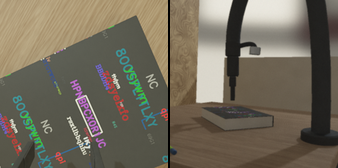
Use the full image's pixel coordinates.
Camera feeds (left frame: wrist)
At what distance from the camera does the book located at x=78, y=108 appear (mm)? Format: JSON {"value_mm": 175}
In this picture, how far from the camera is the spot at x=125, y=119 (mm)? Format: JSON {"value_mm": 176}
Give me the direct distance from the spot at x=155, y=102 to the book located at x=78, y=108. Measure in mm. Format: JSON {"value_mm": 77}
Which of the two, the spot at x=147, y=21 or the spot at x=27, y=81, is further from the camera? Format: JSON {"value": "spot at x=147, y=21"}
Which is the far one, the spot at x=155, y=102 or the spot at x=55, y=49? Format: JSON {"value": "spot at x=55, y=49"}
distance camera the spot at x=10, y=151
Measure in mm. Format: JSON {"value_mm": 177}
Tell me the distance between the camera and the spot at x=65, y=10. Measure in mm. Format: JSON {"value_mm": 201}
